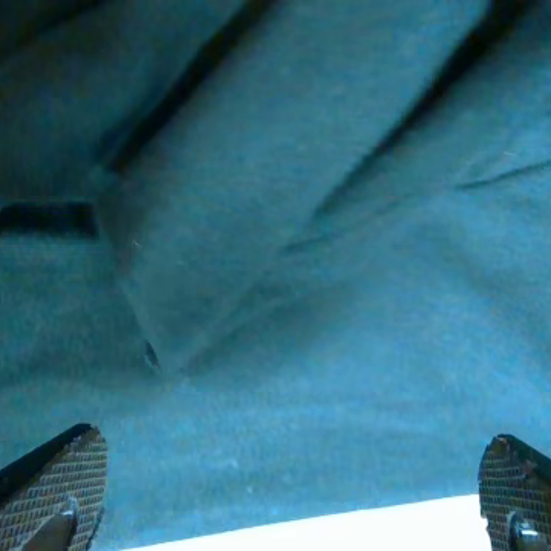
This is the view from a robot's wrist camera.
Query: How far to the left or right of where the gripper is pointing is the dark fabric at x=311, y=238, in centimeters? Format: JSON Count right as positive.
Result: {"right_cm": 0.4}
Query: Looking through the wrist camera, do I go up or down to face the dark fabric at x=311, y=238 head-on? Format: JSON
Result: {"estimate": "up"}
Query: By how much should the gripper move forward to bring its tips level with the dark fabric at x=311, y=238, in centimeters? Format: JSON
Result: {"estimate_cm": 5.7}
